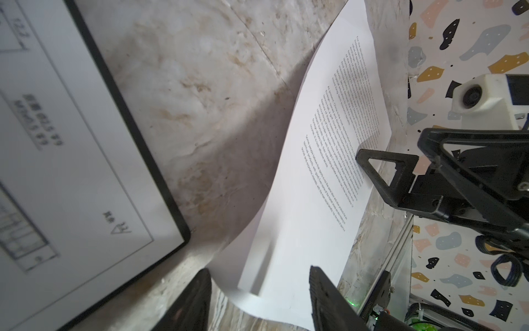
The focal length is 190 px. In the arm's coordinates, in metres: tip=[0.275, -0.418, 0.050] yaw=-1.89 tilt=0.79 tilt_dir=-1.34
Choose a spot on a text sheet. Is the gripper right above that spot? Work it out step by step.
Text sheet: at (309, 200)
Going straight down, the gripper lands at: (222, 253)
Gap right in the picture: about 0.093 m
Gap up in the picture: about 0.019 m
Picture right, in the arm's axes = (cos(yaw), sin(yaw)) = (cos(-1.89), sin(-1.89)) = (-0.314, -0.949)
Picture up, in the arm's axes = (-sin(yaw), cos(yaw)) = (0.949, -0.314)
Move = gap right * picture right + gap up * picture up = 0.093 * (-0.314, -0.949) + 0.019 * (0.949, -0.314) = (-0.011, -0.094) m
Goal = tip + move = (0.275, -0.418) + (-0.011, -0.094) = (0.264, -0.512) m
Distance to move = sqrt((-0.011)^2 + (-0.094)^2) = 0.095 m
Lined up (within 0.02 m)? 0.095 >= 0.02, so no
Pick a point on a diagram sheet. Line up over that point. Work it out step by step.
Diagram sheet: at (72, 171)
Going straight down, the gripper lands at: (222, 253)
Gap right in the picture: about -0.065 m
Gap up in the picture: about 0.053 m
Picture right, in the arm's axes = (cos(yaw), sin(yaw)) = (cos(-1.89), sin(-1.89)) = (-0.314, -0.949)
Picture up, in the arm's axes = (-sin(yaw), cos(yaw)) = (0.949, -0.314)
Move = gap right * picture right + gap up * picture up = -0.065 * (-0.314, -0.949) + 0.053 * (0.949, -0.314) = (0.071, 0.045) m
Goal = tip + move = (0.275, -0.418) + (0.071, 0.045) = (0.346, -0.373) m
Distance to move = sqrt(0.071^2 + 0.045^2) = 0.084 m
Already lined up (within 0.02 m)? 0.084 >= 0.02, so no
